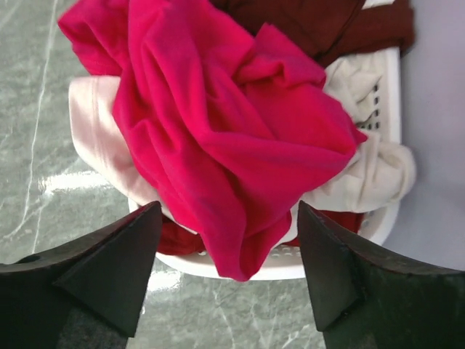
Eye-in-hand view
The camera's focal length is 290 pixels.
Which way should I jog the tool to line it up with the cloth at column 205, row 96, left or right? left
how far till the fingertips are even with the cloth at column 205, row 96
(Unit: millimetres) 67 millimetres
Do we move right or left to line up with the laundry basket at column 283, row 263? right
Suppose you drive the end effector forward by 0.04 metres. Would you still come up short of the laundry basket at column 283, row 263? no
